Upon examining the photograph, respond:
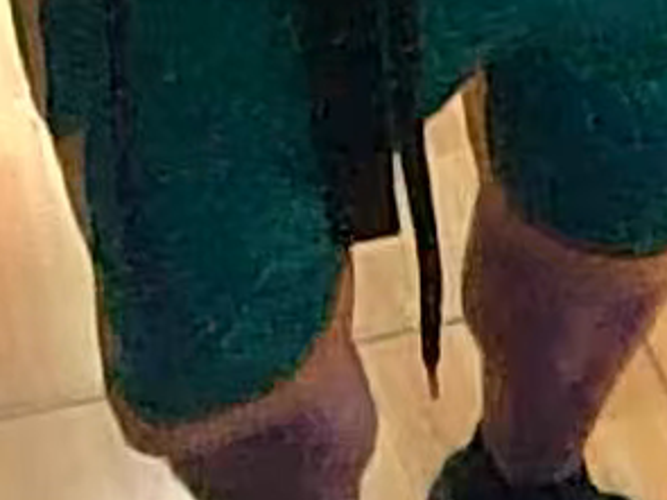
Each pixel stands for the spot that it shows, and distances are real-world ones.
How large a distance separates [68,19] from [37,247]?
2.231ft

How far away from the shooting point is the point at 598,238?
0.857 m

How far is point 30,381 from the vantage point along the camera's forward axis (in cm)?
124.1

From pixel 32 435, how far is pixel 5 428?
0.066 feet

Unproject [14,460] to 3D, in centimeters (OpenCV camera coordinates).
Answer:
(-23.0, 15.2, 119.8)

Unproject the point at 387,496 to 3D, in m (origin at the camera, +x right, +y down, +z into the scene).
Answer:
(0.039, 0.179, 1.204)

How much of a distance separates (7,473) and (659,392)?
496mm

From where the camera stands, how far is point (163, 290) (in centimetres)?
72.0

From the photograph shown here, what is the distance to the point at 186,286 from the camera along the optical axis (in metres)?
0.722

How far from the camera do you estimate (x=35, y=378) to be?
4.077 feet

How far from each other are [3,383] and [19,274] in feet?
0.332

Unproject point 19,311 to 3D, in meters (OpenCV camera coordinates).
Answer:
(-0.240, 0.047, 1.269)

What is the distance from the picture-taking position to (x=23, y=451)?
1205 millimetres

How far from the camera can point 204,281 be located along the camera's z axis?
0.725 metres

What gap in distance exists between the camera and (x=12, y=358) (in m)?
1.245

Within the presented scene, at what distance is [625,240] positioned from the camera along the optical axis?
0.852m
